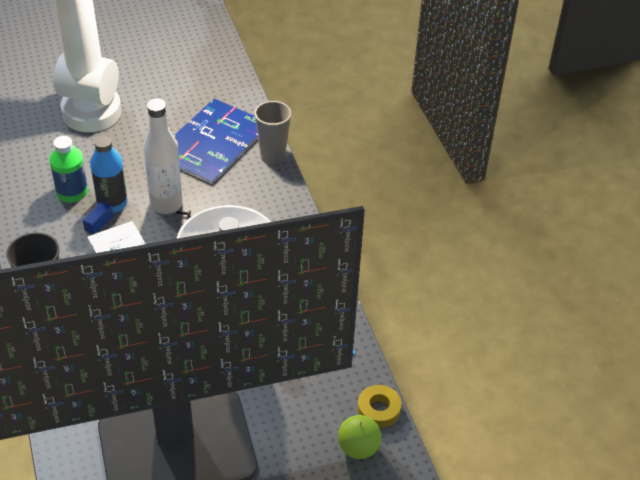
**Question:** Tell me the distance from the viewpoint to the book at (214, 140). A rough figure will do. Tell me briefly.
**Answer:** The camera is 211 cm from the book at (214, 140).

**Question:** Figure out whether the block at (97, 218) or the point at (12, 399) is nearer the camera. Tell me briefly.
**Answer:** Closer: the point at (12, 399)

**Question:** I want to know how far the bottle at (108, 175) is from the camera. A rough figure will do. Tell me briefly.
**Answer:** The camera is 192 cm from the bottle at (108, 175).

**Question:** depth from camera for the point at (327, 273)
A rough figure will do. Tell me briefly.
**Answer:** Around 145 cm.

**Question:** By what amount is the point at (303, 208) deeper than the point at (49, 343)? A rough figure will do. Tell me briefly.
**Answer:** Close to 61 cm.

**Question:** For this image, is the camera closer to the point at (206, 228) or not, when compared with the point at (143, 436)? Write 1 for yes and 0 for no.
**Answer:** 0

**Question:** How far is the book at (214, 140) from the bottle at (108, 175)? A rough figure will do. Tell me briefly.
**Answer:** approx 27 cm

